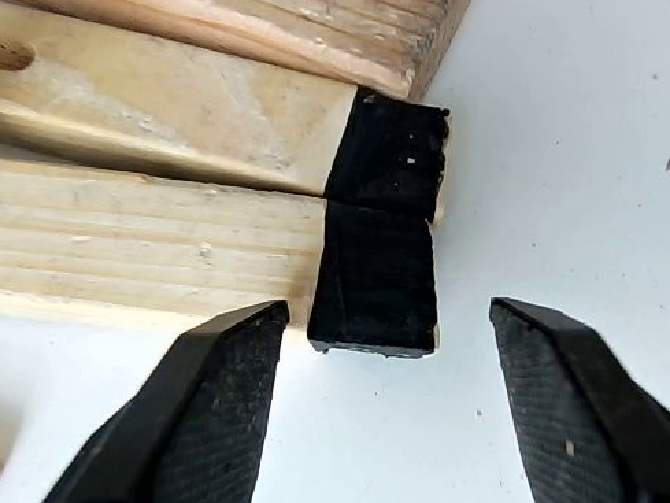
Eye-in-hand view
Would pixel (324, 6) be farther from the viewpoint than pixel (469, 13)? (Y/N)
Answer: N
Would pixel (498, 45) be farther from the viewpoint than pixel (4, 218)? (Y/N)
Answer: Y
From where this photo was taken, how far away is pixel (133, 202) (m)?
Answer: The distance between the lens and pixel (133, 202) is 0.113 m.
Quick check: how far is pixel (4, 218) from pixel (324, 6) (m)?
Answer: The straight-line distance between pixel (4, 218) and pixel (324, 6) is 0.101 m.
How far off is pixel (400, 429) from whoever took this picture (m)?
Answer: Looking through the camera, pixel (400, 429) is about 0.111 m away.
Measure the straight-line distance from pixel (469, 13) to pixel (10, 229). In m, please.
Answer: distance from pixel (469, 13) to pixel (10, 229) is roughly 0.172 m
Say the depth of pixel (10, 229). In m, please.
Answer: The camera sees pixel (10, 229) at a depth of 0.111 m.
